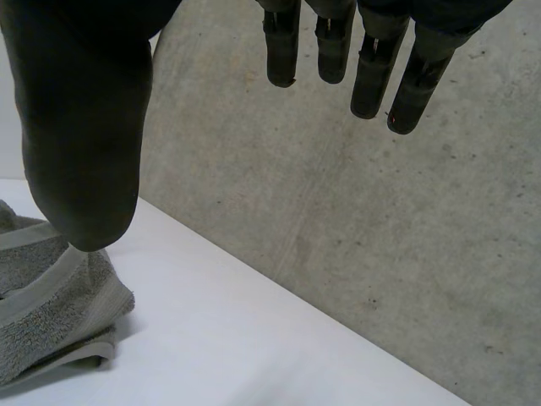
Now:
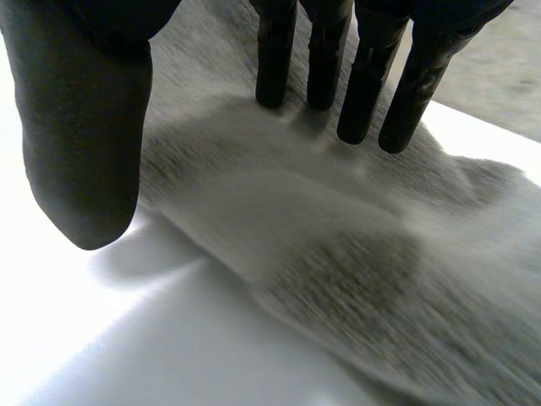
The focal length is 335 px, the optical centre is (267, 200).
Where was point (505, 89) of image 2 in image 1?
[360, 303]
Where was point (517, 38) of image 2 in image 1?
[364, 266]
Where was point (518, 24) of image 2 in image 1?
[363, 256]
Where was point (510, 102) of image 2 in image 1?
[365, 315]
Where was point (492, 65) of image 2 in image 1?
[349, 283]
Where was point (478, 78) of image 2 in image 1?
[340, 291]
